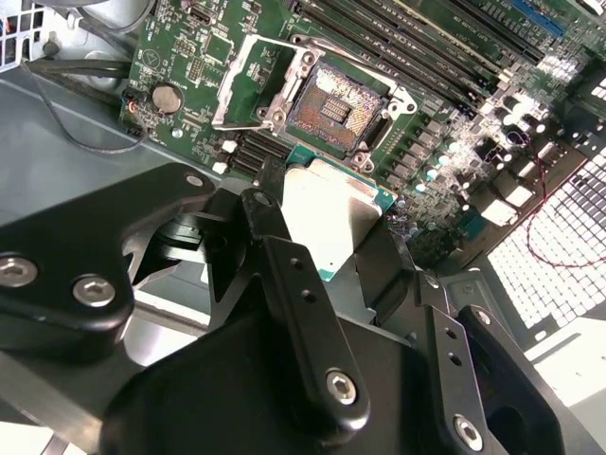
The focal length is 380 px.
Can you tell how far the cpu cover at 248,81 is from the camera, in metres? Digits only. 0.268
Can you tell how far point 399,379 is from the camera, in metres? Digits only. 0.081
Can you tell how far point 102,274 is from the camera, in metres? Digits only. 0.066
